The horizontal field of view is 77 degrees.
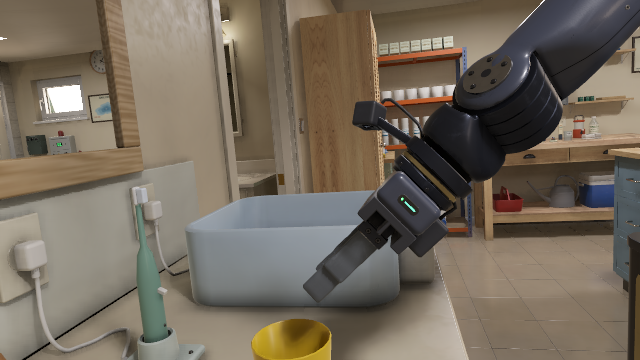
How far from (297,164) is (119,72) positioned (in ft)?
4.645

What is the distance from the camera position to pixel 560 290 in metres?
2.643

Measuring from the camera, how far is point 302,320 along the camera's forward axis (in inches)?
15.53

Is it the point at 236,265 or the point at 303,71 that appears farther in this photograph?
the point at 303,71

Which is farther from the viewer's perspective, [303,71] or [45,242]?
[303,71]

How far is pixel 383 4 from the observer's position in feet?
12.834

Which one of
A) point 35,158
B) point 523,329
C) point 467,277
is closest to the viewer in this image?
point 35,158

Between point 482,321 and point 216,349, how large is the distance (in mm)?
2171

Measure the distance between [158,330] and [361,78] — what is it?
2.001 meters

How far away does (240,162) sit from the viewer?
2926 millimetres

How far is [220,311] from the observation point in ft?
2.127

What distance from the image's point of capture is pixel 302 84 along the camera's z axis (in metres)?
2.358

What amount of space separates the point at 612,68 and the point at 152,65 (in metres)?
4.476

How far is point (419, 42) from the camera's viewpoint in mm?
3814

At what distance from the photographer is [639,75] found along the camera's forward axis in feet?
12.742

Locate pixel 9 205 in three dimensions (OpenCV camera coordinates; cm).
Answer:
(-41.5, 3.4, 54.1)

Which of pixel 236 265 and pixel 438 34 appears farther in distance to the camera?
pixel 438 34

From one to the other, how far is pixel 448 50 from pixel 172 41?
327.6 centimetres

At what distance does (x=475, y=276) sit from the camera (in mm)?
2983

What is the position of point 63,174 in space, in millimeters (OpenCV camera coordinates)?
(-386, -8, 610)

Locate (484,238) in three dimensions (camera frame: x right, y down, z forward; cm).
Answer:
(156.3, 55.6, 384.6)

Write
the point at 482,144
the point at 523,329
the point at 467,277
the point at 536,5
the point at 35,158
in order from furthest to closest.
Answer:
the point at 536,5, the point at 467,277, the point at 523,329, the point at 35,158, the point at 482,144

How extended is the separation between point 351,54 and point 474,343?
169.0 cm
